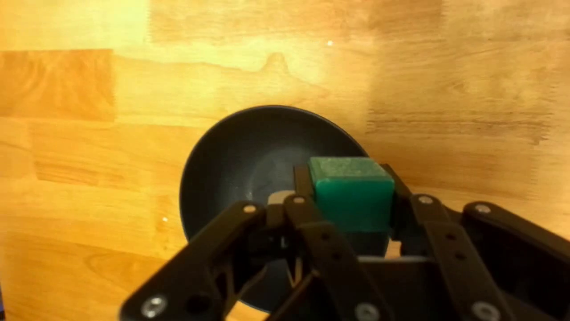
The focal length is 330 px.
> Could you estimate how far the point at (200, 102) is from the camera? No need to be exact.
32 cm.
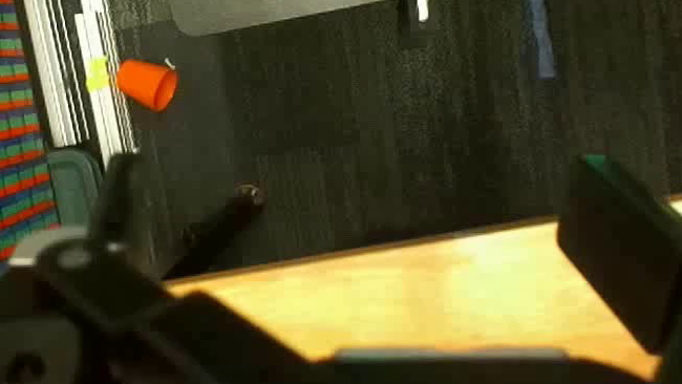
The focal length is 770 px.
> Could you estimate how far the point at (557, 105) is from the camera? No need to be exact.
136 cm.
